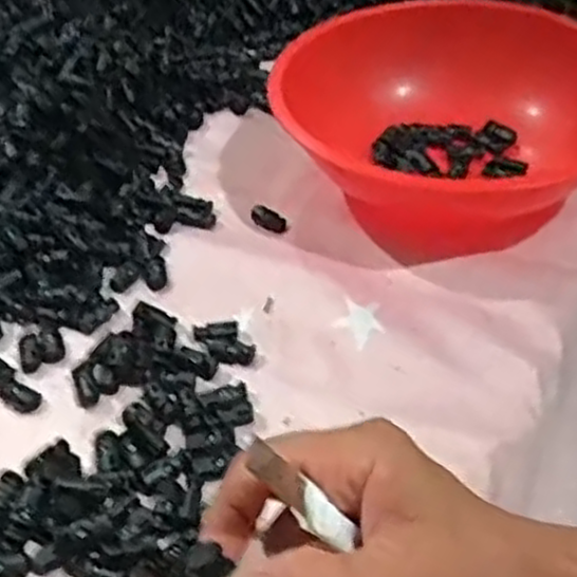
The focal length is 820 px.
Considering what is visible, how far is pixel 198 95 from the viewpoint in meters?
0.673

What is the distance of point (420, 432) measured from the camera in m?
0.426

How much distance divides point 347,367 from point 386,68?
253mm

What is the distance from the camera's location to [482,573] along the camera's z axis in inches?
10.39

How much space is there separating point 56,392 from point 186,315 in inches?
3.49

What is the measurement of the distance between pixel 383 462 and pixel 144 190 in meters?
0.362

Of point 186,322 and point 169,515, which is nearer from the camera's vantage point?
point 169,515

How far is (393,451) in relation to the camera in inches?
11.27

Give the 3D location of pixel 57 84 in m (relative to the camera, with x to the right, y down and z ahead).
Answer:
(-0.171, -0.151, 0.615)

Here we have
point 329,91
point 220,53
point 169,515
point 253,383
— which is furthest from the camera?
point 220,53

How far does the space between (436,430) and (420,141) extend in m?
0.261

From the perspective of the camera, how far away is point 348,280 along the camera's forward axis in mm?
514

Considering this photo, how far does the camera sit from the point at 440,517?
273 millimetres

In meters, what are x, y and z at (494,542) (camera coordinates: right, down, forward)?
(0.070, 0.086, 0.275)

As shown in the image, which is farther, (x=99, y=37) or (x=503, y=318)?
(x=99, y=37)

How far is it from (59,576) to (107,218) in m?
0.256

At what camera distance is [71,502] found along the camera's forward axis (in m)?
0.391

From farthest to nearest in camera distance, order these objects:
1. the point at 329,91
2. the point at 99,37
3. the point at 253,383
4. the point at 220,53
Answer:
the point at 220,53, the point at 99,37, the point at 329,91, the point at 253,383

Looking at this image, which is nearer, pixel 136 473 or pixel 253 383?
pixel 136 473

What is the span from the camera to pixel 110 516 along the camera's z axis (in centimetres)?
39.1

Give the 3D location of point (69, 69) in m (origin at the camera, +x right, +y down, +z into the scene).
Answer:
(-0.163, -0.163, 0.618)

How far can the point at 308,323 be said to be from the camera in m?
0.492
